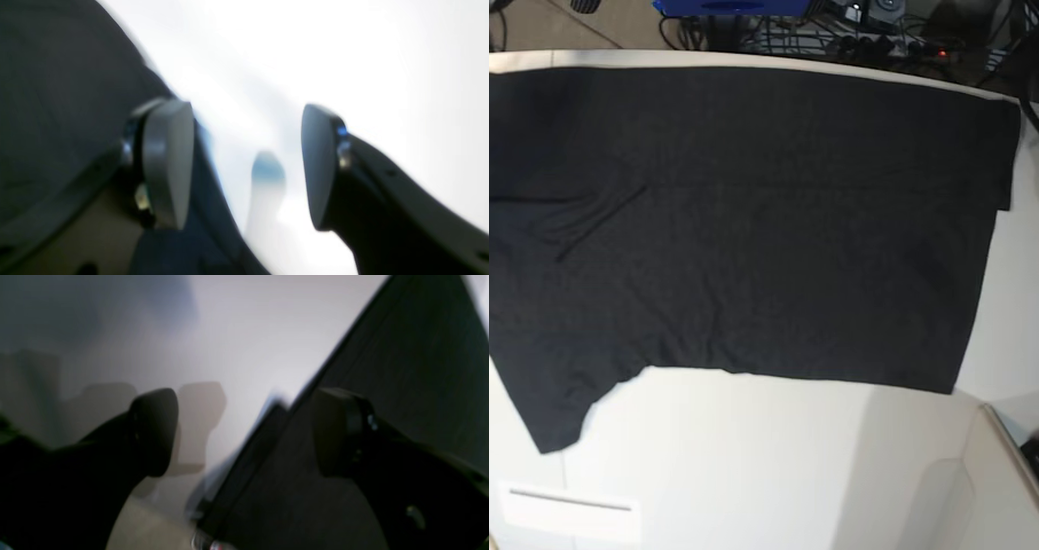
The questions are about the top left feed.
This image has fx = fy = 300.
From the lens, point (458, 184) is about 8 in away.
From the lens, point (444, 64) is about 8 in away.
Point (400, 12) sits 8 in from the camera.
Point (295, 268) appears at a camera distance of 8 in.
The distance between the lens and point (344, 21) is 8 in.
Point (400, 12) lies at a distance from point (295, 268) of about 8 in.
